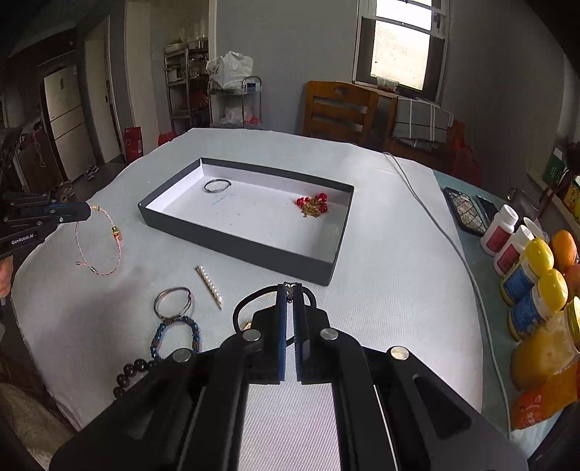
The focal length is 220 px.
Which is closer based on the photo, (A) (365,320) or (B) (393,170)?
(A) (365,320)

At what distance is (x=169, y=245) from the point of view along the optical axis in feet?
0.935

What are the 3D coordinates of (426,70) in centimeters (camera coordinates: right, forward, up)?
(83.0, 84.7, 99.4)

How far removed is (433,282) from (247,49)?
4.977 ft

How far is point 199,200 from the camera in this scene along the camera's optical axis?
1.180 ft

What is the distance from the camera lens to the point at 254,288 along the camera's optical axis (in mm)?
244

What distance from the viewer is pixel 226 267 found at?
263mm

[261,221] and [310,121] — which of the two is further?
[310,121]

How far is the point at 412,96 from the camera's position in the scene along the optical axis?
0.926m

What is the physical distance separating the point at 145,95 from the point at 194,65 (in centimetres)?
62.9

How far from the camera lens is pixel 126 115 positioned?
1.664m

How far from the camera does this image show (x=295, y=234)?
1.009 feet

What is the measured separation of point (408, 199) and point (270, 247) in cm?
31.8

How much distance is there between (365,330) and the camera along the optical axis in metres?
0.209

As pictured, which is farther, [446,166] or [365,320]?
[446,166]

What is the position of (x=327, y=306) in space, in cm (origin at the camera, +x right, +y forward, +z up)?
(4.3, 23.0, -7.5)

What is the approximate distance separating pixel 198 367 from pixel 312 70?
1416 mm

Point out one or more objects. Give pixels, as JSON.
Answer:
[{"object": "pink cord", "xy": [103, 243]}]
